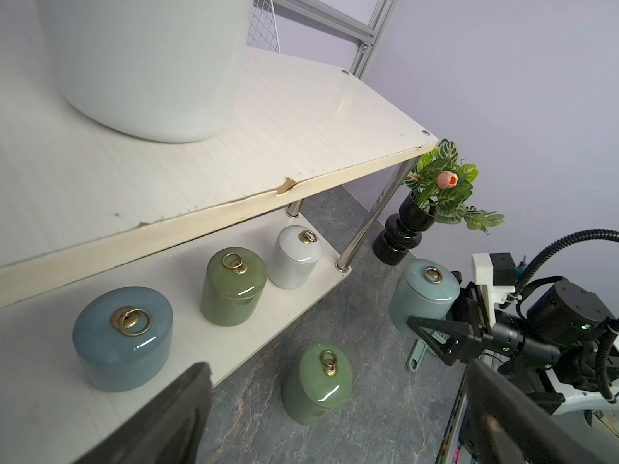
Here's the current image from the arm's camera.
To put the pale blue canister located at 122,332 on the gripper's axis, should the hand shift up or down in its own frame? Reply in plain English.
In the gripper's own frame, the vertical direction toward the pale blue canister located at 122,332 is down.
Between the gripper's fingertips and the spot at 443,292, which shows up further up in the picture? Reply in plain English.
The spot at 443,292 is further up in the picture.
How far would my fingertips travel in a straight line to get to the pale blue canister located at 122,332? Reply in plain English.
Looks like 23.8 cm.
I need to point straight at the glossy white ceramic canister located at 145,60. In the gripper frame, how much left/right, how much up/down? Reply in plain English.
It's 7.0 cm left and 9.7 cm up in the gripper's frame.
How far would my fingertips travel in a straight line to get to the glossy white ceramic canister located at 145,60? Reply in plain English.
Looks like 13.0 cm.
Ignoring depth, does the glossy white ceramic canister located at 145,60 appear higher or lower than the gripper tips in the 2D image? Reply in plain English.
The glossy white ceramic canister located at 145,60 is higher in the 2D image.
